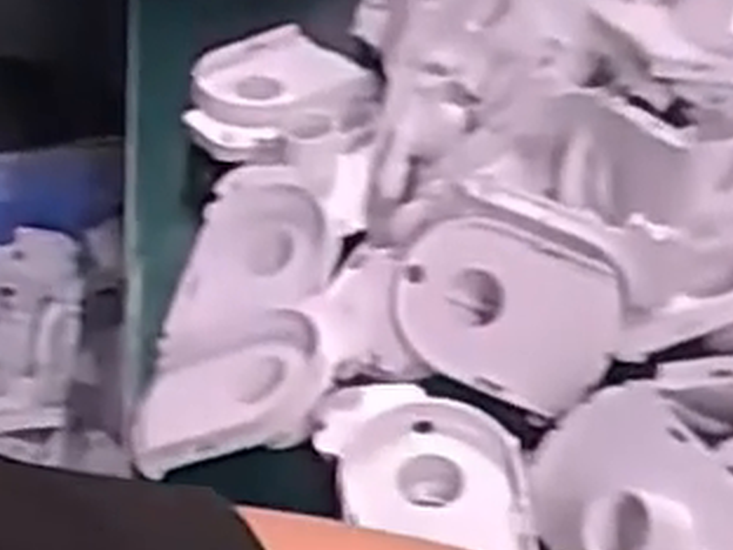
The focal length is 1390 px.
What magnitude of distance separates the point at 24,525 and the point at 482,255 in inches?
12.90

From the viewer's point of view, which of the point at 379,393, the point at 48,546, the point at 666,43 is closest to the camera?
the point at 48,546

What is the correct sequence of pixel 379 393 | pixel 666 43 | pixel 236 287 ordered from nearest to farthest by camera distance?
pixel 379 393
pixel 236 287
pixel 666 43

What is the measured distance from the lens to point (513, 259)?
550 mm

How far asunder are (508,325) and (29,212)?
16.59 inches

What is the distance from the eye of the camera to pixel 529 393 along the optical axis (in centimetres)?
55.8

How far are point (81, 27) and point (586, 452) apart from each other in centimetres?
90.8

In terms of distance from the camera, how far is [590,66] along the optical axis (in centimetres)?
62.2

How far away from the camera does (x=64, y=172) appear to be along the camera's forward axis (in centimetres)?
85.9

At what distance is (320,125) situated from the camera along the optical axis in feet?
2.122

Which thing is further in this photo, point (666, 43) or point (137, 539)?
point (666, 43)

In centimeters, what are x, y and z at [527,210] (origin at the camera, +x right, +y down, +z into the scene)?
(6.2, -2.5, 54.3)

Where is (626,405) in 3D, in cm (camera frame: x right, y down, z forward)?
(9.1, 4.6, 49.8)

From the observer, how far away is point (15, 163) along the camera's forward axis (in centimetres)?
85.9

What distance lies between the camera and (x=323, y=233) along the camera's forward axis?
0.579m

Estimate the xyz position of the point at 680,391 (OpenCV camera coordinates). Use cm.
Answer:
(11.1, 4.1, 50.1)

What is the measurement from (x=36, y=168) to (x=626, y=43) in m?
0.396

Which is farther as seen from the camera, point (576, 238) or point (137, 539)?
point (576, 238)

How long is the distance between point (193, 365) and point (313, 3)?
300 mm

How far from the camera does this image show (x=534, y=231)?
0.544 m

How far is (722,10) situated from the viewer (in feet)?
2.110

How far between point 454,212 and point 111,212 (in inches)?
15.01

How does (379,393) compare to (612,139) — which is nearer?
(379,393)
